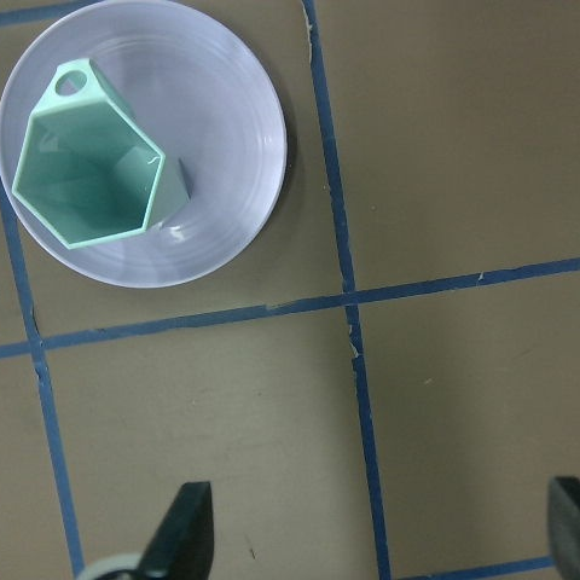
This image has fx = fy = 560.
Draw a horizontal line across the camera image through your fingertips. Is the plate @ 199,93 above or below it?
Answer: above
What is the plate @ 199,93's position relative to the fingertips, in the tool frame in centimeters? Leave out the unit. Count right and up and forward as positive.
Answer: (-11.3, +17.9, +28.1)
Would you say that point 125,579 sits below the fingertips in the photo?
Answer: yes
